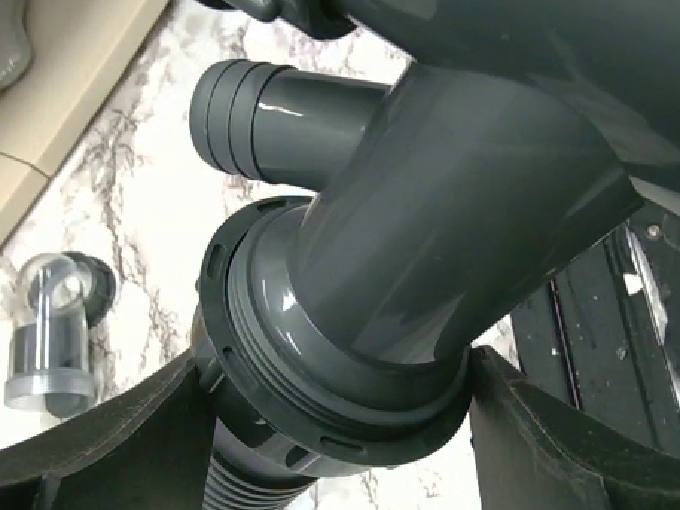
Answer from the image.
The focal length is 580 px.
Q1. Where along the depth axis is point (402,272), counting from the camera, in cm?
A1. The depth is 8.8 centimetres.

Q2. how much behind point (552,403) is point (630,292)
(in cm)
A2. Point (630,292) sits 30.1 centimetres further back.

Q3. Seen from the camera, which is farther off, point (342,57) or point (253,314)?
A3. I think point (342,57).

Q4. Give me the depth of point (119,241). (in cm)
A4. Estimated at 50.2 centimetres.

